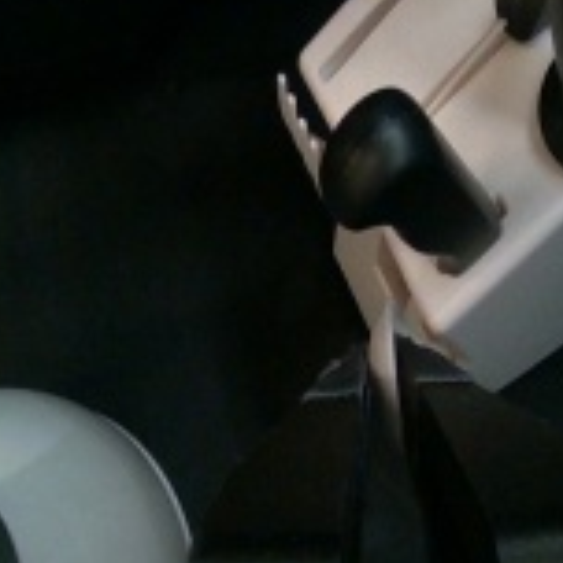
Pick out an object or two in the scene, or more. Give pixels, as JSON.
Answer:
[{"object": "white block", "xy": [475, 127]}]

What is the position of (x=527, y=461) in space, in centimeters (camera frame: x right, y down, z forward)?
(3.7, 2.0, 8.3)

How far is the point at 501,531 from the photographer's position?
71 millimetres

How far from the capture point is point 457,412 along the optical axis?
0.099 metres

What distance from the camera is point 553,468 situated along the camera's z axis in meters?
0.080

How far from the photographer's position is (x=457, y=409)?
10.0cm

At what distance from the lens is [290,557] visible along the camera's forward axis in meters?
0.073

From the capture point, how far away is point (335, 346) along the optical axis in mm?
232

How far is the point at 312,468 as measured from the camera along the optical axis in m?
0.088

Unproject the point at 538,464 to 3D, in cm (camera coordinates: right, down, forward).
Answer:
(3.8, 2.0, 8.1)

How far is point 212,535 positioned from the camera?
0.077 meters
